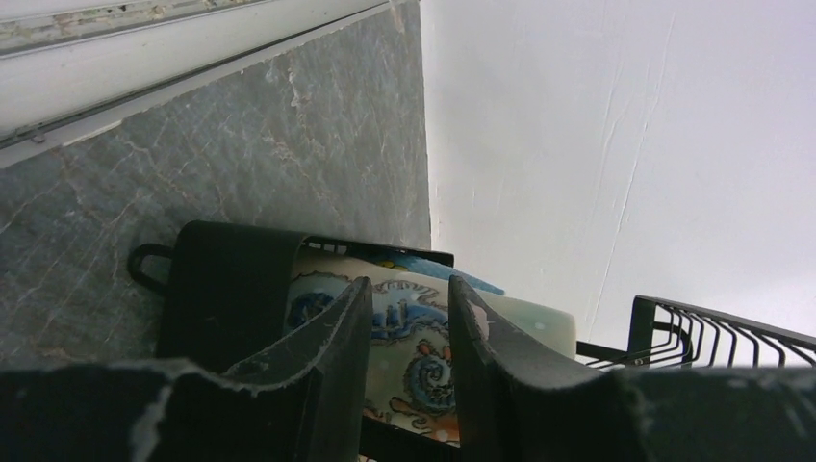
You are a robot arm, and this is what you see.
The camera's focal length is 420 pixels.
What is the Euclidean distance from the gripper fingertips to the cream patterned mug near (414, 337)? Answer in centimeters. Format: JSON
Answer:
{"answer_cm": 2.6}
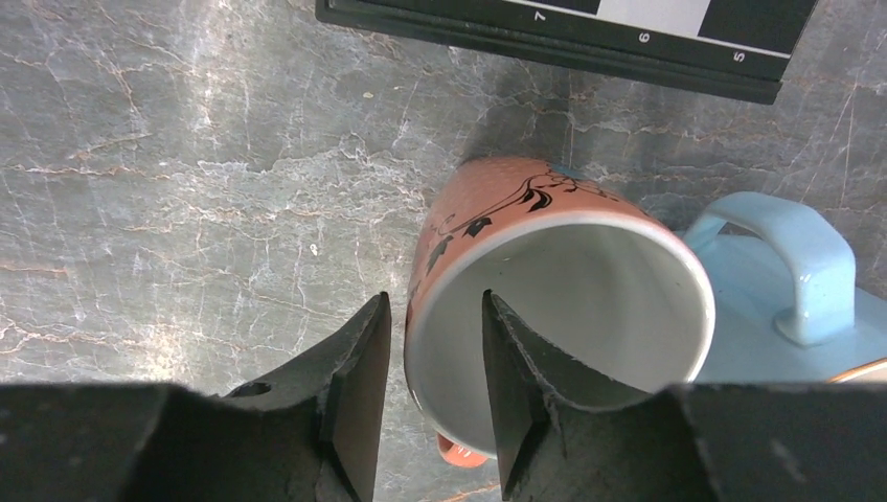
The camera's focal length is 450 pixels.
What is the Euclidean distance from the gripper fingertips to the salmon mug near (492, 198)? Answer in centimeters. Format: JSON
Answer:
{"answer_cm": 4.6}
